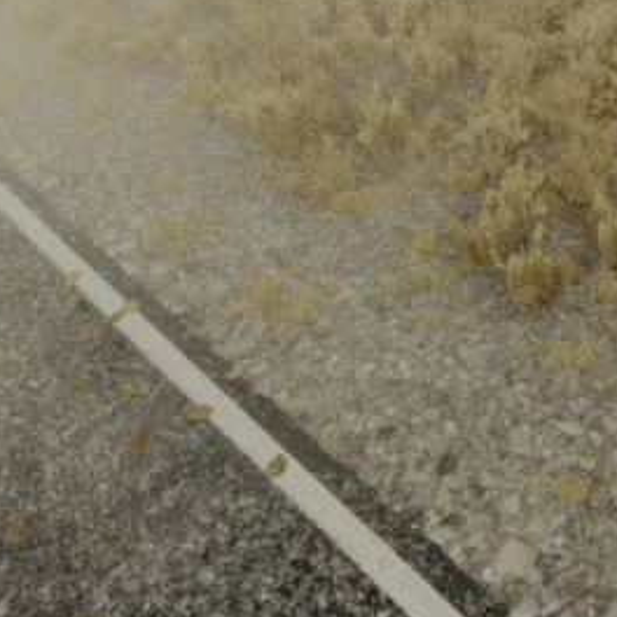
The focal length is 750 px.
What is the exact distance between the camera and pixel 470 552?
12.7 ft

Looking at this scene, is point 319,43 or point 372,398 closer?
point 372,398

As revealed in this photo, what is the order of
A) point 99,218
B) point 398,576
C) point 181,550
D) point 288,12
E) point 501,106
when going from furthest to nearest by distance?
point 288,12
point 99,218
point 501,106
point 181,550
point 398,576

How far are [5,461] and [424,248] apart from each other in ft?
9.78

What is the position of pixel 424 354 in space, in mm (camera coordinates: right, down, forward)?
(757, 274, 4745)

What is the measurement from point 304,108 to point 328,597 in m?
3.77

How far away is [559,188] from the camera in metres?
5.27

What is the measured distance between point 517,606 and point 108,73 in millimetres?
6822

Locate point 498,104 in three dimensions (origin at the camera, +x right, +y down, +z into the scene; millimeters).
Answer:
(1509, -1614, 5596)

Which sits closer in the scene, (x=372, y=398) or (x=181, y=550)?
(x=181, y=550)

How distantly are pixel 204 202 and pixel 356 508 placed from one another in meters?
3.24

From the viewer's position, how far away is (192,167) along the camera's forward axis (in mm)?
6737

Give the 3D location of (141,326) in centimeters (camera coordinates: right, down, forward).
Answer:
(-112, 9, 547)

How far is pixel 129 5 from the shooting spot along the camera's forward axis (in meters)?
9.48

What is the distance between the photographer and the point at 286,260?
223 inches

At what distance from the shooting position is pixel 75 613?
165 inches

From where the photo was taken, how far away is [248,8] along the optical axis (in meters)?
7.22

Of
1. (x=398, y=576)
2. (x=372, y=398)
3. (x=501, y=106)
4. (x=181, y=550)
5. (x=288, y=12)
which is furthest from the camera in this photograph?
(x=288, y=12)

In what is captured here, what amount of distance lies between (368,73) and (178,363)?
348 centimetres

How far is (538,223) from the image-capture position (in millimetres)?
4717

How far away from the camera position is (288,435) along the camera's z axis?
457cm

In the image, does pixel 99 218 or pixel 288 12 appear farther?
pixel 288 12

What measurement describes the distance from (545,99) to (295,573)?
382 centimetres
